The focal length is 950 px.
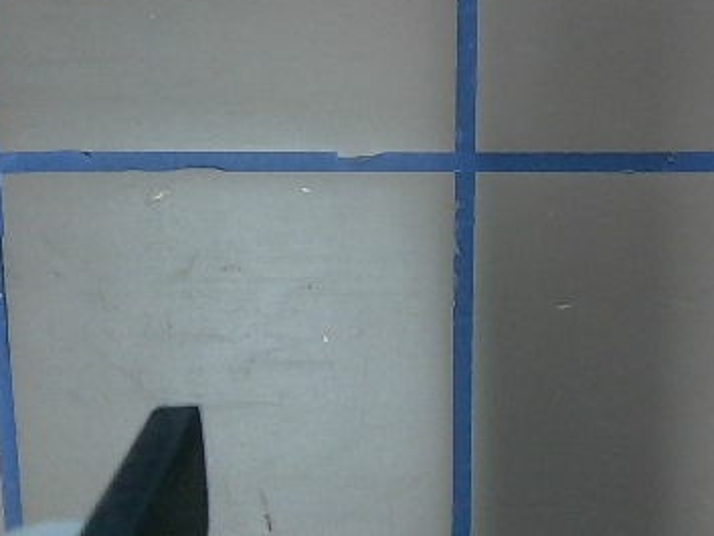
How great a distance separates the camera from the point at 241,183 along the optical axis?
47.6 cm

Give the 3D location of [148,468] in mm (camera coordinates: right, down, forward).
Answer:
(-27, 26, 128)

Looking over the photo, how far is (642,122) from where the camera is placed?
450 mm

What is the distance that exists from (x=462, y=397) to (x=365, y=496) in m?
0.075

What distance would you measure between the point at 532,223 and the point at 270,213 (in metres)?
0.132

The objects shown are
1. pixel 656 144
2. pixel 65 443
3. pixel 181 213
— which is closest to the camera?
pixel 656 144

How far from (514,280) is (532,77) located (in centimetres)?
10.2

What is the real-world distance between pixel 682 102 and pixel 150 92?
261mm

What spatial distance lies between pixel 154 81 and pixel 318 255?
0.118 metres

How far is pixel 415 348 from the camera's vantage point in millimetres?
488

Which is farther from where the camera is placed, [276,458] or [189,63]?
[276,458]

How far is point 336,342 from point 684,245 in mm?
182

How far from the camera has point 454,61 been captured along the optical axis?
0.452 m

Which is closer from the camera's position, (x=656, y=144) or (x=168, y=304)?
(x=656, y=144)

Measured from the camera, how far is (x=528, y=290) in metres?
0.476

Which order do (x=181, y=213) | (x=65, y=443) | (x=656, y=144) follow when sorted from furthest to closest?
(x=65, y=443) > (x=181, y=213) > (x=656, y=144)

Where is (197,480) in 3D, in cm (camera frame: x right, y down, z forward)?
(-2.3, 3.1, 14.5)

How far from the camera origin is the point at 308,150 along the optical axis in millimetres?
469

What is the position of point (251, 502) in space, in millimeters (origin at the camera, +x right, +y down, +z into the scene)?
(-55, 123, 517)

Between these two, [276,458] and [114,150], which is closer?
[114,150]

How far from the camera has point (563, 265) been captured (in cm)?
47.1

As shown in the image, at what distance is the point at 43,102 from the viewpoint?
0.475 m

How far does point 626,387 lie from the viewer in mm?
483
